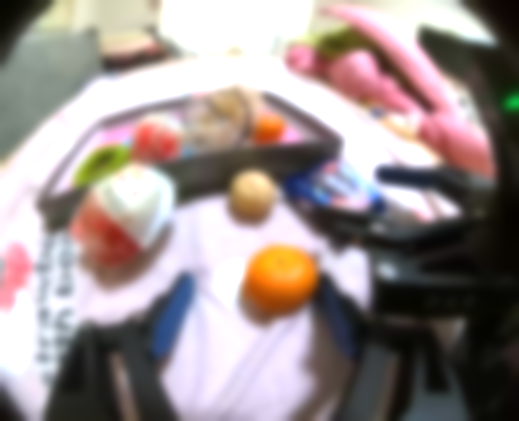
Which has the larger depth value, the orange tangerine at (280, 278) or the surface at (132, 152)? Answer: the surface at (132, 152)
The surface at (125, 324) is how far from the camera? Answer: approximately 6.2 centimetres
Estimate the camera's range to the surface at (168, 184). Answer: approximately 11.9 centimetres
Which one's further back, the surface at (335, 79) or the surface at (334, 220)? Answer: the surface at (335, 79)
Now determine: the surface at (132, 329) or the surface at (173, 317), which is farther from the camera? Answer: the surface at (173, 317)
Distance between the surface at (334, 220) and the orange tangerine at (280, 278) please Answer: approximately 4.4 centimetres
